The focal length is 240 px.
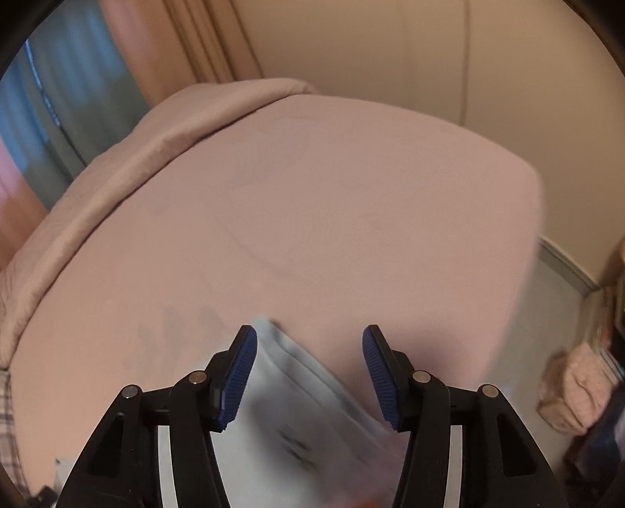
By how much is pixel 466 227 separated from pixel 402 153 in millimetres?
150

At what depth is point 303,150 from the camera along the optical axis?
0.37m

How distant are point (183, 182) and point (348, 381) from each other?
0.44 meters

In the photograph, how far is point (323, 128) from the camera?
40.3cm

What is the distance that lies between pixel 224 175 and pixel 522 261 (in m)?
0.43

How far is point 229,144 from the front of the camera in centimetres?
46.2

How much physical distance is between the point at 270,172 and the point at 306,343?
25.7 centimetres

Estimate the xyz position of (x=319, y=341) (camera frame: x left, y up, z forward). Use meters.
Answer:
(-0.005, -0.065, 0.177)

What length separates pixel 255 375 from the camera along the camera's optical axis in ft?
0.55

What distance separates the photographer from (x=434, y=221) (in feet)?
0.73

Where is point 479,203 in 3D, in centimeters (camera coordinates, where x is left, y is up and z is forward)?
(-18.5, 6.0, 22.5)

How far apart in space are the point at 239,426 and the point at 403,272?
0.590 ft

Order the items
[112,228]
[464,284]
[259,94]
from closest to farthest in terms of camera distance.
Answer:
1. [464,284]
2. [112,228]
3. [259,94]

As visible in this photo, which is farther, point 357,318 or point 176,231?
point 176,231

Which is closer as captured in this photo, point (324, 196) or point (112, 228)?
point (324, 196)

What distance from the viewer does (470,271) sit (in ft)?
0.60

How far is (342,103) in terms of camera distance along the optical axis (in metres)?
0.47

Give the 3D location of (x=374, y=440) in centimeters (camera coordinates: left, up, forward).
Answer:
(-4.0, -11.8, 12.0)

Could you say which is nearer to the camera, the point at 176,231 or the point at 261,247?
the point at 261,247

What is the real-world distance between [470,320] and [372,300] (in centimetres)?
8.2

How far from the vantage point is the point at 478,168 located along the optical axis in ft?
0.86

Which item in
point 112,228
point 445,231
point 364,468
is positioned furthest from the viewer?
point 112,228

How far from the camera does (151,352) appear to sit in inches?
7.99
